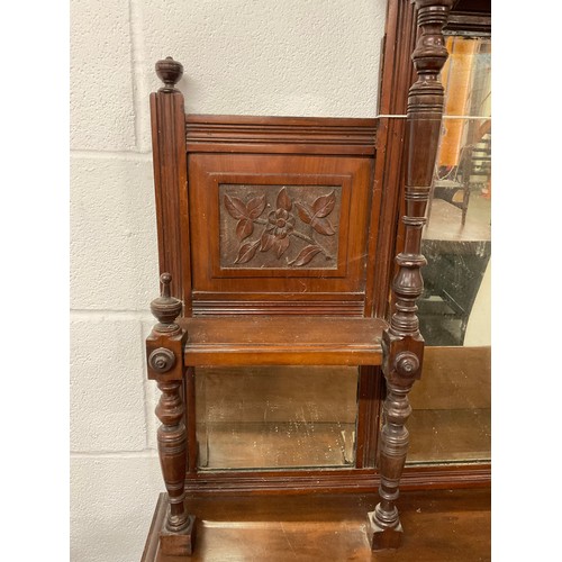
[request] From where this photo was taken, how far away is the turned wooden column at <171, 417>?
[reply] 93.3 cm
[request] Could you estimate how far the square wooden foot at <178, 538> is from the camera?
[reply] 97.2 cm
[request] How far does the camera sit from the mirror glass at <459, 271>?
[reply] 104.8 cm
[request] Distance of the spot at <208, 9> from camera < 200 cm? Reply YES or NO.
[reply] YES
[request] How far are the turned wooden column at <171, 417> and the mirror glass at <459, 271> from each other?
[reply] 43.8 cm
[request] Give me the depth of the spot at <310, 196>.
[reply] 101.1 cm
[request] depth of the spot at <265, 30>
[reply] 97.6 cm
